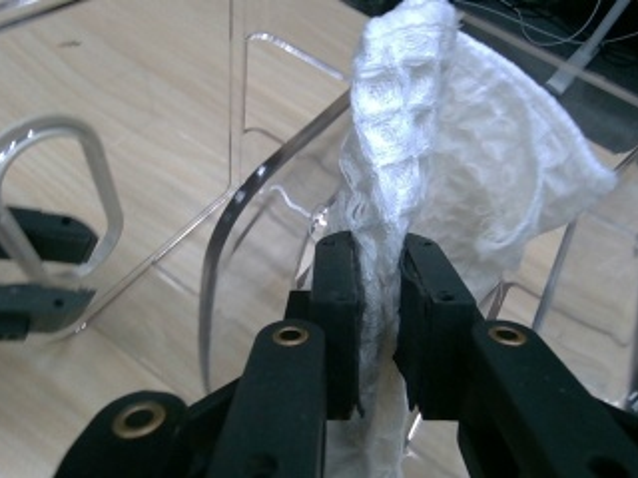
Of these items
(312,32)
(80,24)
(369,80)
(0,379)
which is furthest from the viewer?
(312,32)

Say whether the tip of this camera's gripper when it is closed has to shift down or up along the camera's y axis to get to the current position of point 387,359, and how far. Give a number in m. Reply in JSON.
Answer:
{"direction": "down", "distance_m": 0.020}

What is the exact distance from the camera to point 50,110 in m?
0.281

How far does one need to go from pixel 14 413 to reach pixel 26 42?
260mm

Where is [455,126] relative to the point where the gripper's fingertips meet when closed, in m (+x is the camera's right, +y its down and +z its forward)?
(0.033, -0.044, 0.030)

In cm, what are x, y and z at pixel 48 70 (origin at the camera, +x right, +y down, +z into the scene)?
(-18.4, -11.5, 30.0)

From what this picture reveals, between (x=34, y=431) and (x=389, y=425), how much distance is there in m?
0.166

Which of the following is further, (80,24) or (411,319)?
(80,24)

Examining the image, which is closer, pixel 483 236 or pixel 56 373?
pixel 483 236

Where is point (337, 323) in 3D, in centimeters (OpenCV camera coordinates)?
(0.3, 1.5, 7.6)

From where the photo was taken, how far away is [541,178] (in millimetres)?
158

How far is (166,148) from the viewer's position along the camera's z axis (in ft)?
0.913

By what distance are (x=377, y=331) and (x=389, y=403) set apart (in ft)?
0.054

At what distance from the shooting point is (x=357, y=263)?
9.6 centimetres

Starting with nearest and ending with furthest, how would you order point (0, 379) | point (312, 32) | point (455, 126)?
point (455, 126) → point (0, 379) → point (312, 32)

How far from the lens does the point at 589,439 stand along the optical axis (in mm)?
48

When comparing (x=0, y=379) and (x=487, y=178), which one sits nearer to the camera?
(x=487, y=178)

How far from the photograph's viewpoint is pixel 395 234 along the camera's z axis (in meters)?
0.095

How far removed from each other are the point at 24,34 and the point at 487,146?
337mm

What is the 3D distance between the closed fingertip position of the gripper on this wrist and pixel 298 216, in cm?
15.5

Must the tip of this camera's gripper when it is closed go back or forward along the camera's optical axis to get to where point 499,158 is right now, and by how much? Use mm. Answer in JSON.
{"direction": "forward", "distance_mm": 42}

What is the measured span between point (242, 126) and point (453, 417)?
0.849 feet

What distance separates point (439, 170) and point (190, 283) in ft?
0.475

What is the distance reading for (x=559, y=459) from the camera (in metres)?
0.046

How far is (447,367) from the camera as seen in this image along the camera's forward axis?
7.5cm

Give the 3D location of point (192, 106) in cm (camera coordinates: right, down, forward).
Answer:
(-8.7, -9.2, 30.3)

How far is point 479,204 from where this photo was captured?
0.519 ft
